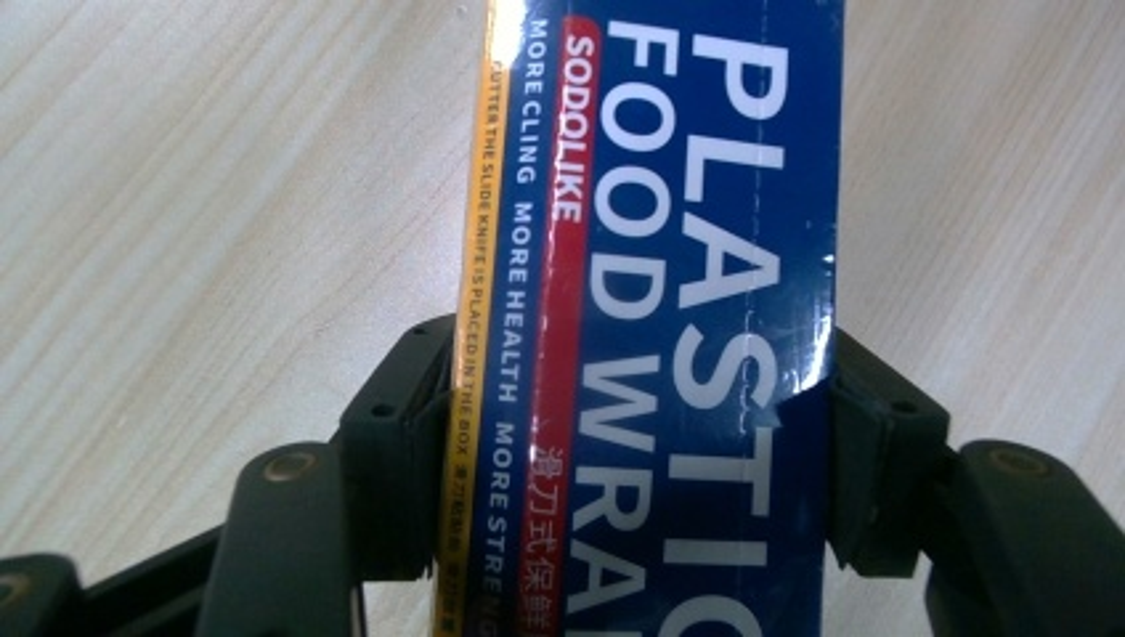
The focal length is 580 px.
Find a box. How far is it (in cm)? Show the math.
Position in the image: (635, 497)
Opposite edges: (461, 310), (832, 324)
Size in pixels = √((832 - 461)² + (324 - 310)²) = 371 px
Actual size ≈ 4.3 cm
Distance from the camera = focal length · actual size / size in pixels = 580 · 4.3 / 371 = 6.7 cm
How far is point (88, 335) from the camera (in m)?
0.125
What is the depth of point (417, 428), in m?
0.068
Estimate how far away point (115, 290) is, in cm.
12.6
